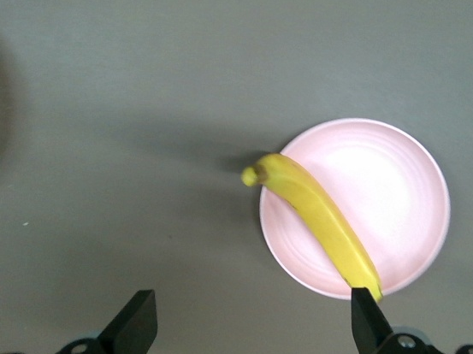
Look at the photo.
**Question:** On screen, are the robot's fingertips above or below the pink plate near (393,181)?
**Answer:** Below

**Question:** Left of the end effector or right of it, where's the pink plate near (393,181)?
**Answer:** Right

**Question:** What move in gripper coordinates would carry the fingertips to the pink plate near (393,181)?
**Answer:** 13.8 centimetres right, 2.9 centimetres up, 19.3 centimetres forward

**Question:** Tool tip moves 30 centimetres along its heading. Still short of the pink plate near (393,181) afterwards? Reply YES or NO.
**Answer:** NO

